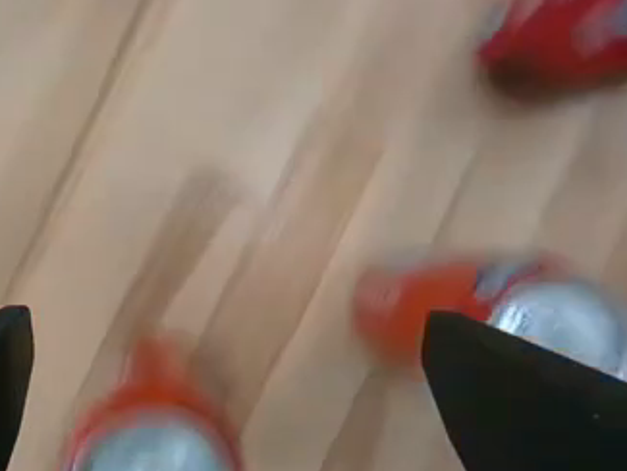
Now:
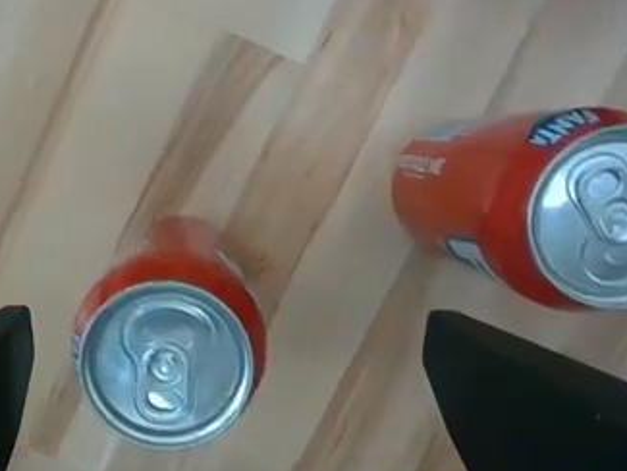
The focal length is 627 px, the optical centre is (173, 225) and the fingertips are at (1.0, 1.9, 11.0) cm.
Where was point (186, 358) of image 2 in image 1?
out of view
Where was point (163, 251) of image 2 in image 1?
[145, 381]
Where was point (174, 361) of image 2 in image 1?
out of view
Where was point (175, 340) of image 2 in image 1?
out of view
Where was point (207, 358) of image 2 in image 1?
out of view
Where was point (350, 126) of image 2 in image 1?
[312, 254]
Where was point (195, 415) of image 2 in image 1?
out of view
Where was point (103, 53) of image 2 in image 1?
[87, 175]
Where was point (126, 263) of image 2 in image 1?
[112, 391]
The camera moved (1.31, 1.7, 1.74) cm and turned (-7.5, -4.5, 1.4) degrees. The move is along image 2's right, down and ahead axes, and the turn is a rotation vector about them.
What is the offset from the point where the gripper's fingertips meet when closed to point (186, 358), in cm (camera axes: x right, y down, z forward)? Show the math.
Same point in image 1: out of view, so can't triangulate
Depth by eye ≈ 19.1 cm
Right of the camera = (x − centre x) × depth ÷ focal length = (186 − 173) × 19.1 ÷ 627 = 0.4 cm
Down from the camera = (y − centre y) × depth ÷ focal length = (358 − 225) × 19.1 ÷ 627 = 4.1 cm
Offset = (right, down, depth) − fingertips = (0.4, 4.1, 19.1) − (1.0, 1.9, 11.0) = (-0.6, 2.2, 8.1) cm
Between the fingers? no
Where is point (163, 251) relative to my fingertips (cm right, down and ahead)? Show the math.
Same point in image 1: (145, 381)
Lens distortion: small
With the camera's turn undone = (145, 381) rotated by (7.5, 4.5, -1.4) degrees = (197, 296)
Shift in y = 296 − 251 = 45 px
Pixels from centre = 296 − 225 = 71 px
Depth = (focal length × move down − pixels from centre × move ahead) ÷ shift = (627 × 1.7 − 71 × 1.74) ÷ 45 = (1065.9 − 123.54) ÷ 45 = 942.36 ÷ 45 = 20.9 cm
Right of the camera = (x − centre x) × depth ÷ focal length = (163 − 173) × 20.9 ÷ 627 = -0.3 cm
Down from the camera = (y − centre y) × depth ÷ focal length = (251 − 225) × 20.9 ÷ 627 = 0.9 cm
Offset = (right, down, depth) − fingertips = (-0.3, 0.9, 20.9) − (1.0, 1.9, 11.0) = (-1.3, -1.0, 9.9) cm
Between the fingers? no
